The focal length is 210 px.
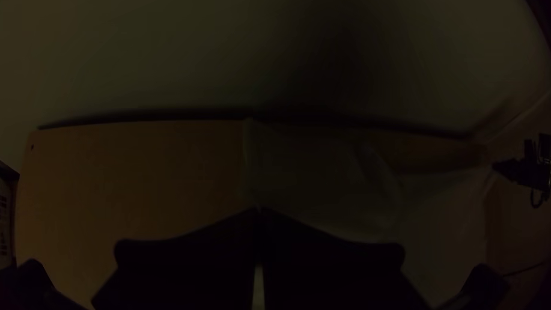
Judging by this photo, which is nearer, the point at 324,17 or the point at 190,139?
the point at 324,17

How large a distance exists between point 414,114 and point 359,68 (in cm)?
19.0

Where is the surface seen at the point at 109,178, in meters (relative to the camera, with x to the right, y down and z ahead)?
(-0.187, 0.027, 0.178)

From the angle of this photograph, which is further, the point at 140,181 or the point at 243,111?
the point at 243,111

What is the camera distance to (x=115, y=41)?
0.126 metres

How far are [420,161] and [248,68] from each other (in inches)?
12.32

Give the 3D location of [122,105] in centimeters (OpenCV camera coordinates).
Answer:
(-18.8, -6.3, 20.2)

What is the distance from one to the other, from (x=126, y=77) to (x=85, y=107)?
0.315ft

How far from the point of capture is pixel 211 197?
20.1 cm

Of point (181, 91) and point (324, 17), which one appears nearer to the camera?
point (324, 17)

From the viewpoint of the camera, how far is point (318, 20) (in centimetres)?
15.3

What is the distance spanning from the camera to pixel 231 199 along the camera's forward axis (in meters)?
0.205

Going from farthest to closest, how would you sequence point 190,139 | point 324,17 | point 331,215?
point 190,139 → point 331,215 → point 324,17

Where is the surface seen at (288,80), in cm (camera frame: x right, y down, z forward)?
(1.6, -8.3, 22.3)

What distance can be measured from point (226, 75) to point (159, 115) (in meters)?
0.108

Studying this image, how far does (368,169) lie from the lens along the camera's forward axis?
0.223 metres

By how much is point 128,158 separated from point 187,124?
0.272ft

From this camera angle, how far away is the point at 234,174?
216mm

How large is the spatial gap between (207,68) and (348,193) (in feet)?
0.631

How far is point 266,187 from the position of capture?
18.9cm

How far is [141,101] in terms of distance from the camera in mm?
206

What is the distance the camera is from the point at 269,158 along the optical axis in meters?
0.201

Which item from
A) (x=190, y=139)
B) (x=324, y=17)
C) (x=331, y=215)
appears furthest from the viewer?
(x=190, y=139)
